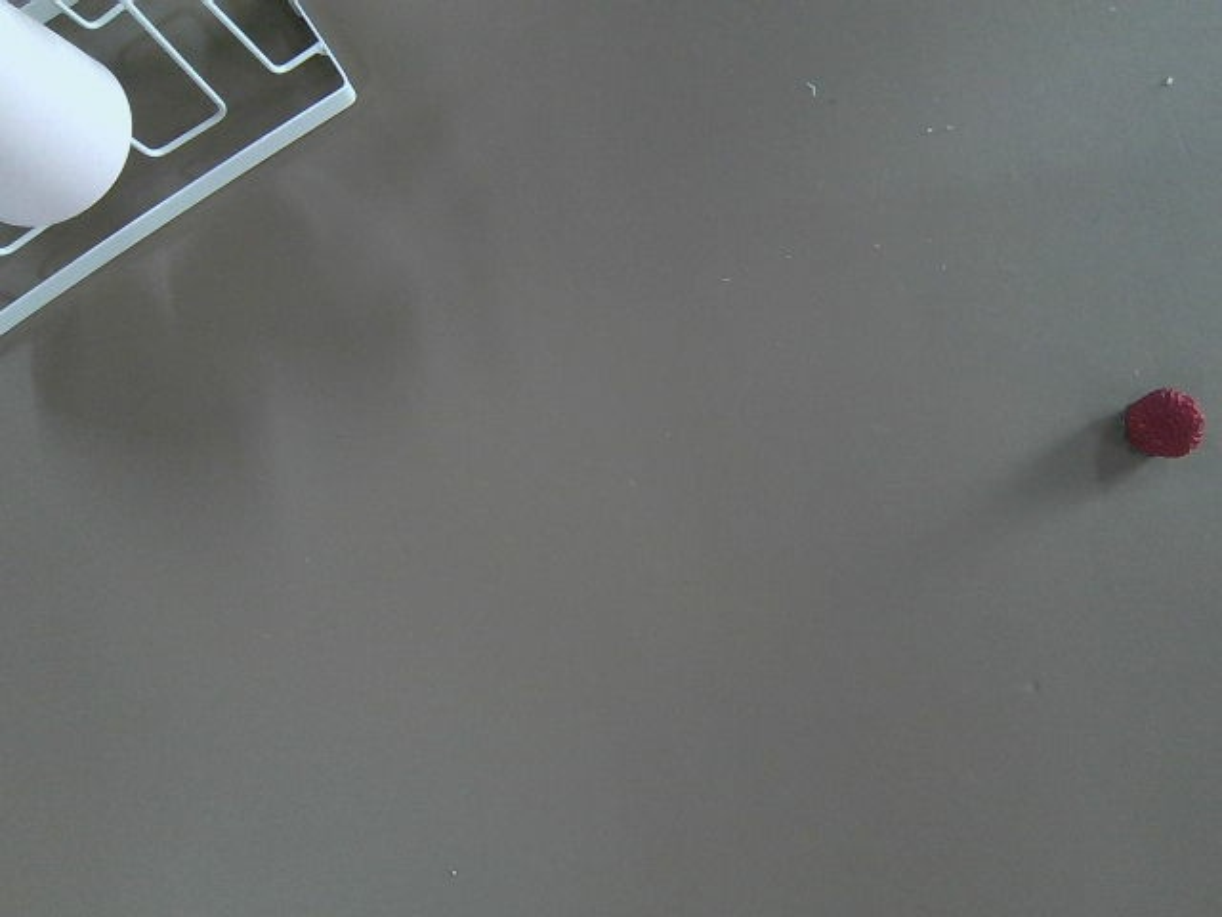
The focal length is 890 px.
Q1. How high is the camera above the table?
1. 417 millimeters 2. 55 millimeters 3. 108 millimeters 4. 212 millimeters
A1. 1

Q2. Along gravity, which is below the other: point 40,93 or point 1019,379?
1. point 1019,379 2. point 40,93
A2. 1

